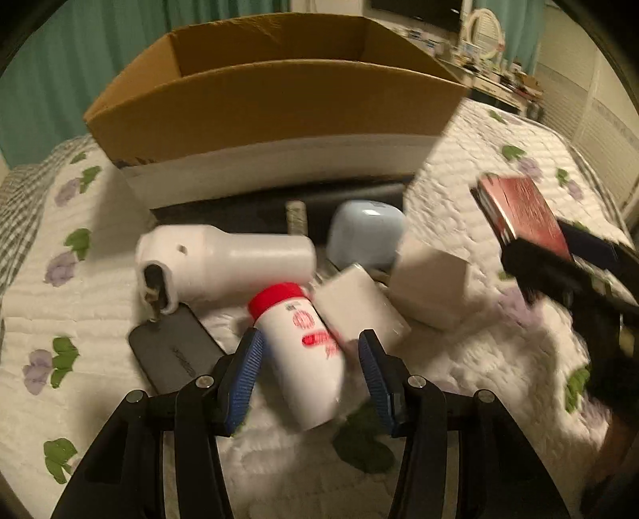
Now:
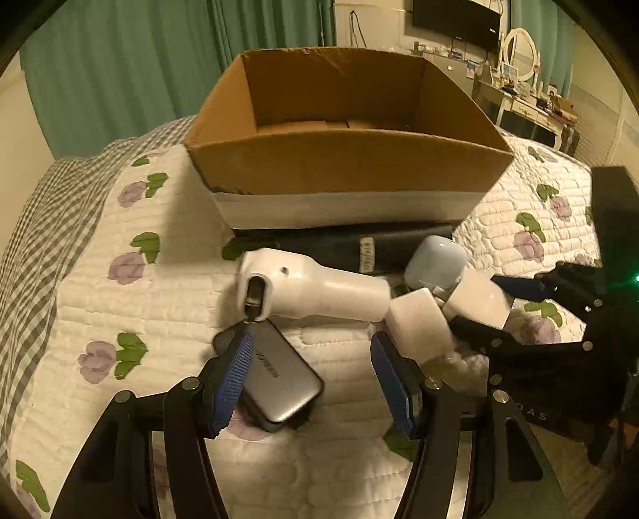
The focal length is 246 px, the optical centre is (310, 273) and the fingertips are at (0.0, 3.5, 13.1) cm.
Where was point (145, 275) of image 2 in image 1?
[76, 274]
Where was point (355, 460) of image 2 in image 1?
[302, 471]
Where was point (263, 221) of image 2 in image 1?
[177, 195]
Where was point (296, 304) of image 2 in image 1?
[204, 287]
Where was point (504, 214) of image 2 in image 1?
[466, 174]
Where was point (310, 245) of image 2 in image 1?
[231, 217]
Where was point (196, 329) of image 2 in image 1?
[121, 326]
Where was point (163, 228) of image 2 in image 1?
[93, 222]
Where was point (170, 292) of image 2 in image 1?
[98, 288]
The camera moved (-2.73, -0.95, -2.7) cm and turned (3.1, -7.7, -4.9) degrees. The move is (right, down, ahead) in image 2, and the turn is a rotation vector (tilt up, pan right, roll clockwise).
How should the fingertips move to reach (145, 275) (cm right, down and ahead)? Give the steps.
Same point in image 1: (76, 274)
Lens distortion: too large to triangulate
Depth by eye ≈ 19.0 cm
Right of the camera ≈ -15.2 cm
Down from the camera ≈ 0.2 cm
Offset = (right, down, depth) − fingertips = (-15.2, 0.2, 19.0) − (0.0, 3.5, 13.1) = (-15.2, -3.3, 5.9) cm
Between the fingers? no
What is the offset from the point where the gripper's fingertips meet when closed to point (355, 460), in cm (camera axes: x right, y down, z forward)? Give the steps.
Same point in image 1: (302, 471)
Lens distortion: too large to triangulate
Depth by eye ≈ 11.4 cm
Right of the camera ≈ 2.7 cm
Down from the camera ≈ 11.1 cm
Offset = (right, down, depth) − fingertips = (2.7, 11.1, 11.4) − (0.0, 3.5, 13.1) = (2.7, 7.6, -1.7) cm
Between the fingers? no
